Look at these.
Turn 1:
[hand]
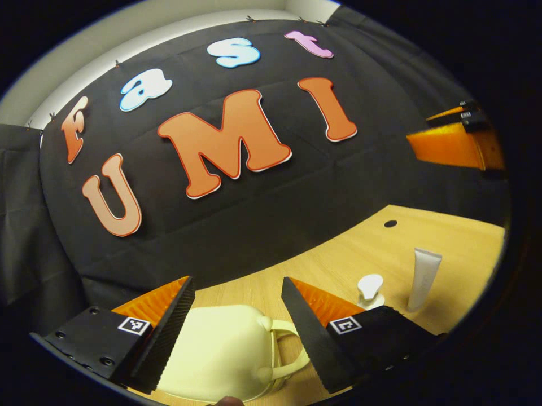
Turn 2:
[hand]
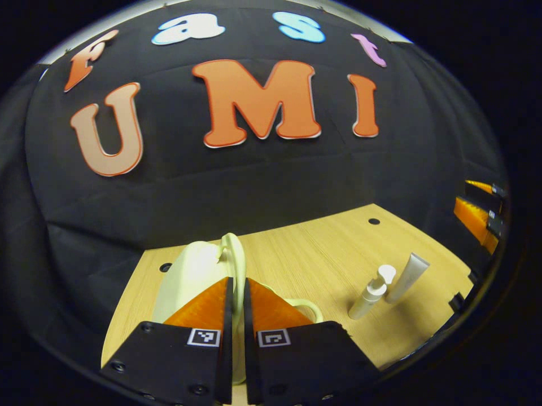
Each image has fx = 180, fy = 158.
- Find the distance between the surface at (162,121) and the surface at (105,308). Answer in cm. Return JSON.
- {"value_cm": 77.0}
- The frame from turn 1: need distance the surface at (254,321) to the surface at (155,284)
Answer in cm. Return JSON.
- {"value_cm": 54.1}
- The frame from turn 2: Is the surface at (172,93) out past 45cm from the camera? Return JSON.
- {"value": false}
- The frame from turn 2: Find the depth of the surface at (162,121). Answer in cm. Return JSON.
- {"value_cm": 26.9}
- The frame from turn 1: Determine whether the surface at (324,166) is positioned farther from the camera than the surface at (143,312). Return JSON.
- {"value": true}
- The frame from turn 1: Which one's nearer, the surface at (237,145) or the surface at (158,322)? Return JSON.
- {"value": "surface at (158,322)"}
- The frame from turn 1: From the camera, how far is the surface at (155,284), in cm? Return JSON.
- {"value_cm": 55.5}
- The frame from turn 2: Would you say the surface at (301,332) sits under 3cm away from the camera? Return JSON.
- {"value": false}
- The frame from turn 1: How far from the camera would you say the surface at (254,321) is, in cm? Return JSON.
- {"value_cm": 27.0}
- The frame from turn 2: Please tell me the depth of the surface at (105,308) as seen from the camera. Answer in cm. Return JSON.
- {"value_cm": 34.0}
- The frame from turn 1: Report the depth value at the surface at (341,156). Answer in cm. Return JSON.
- {"value_cm": 67.0}
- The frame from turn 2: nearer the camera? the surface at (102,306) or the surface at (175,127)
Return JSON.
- {"value": "surface at (175,127)"}
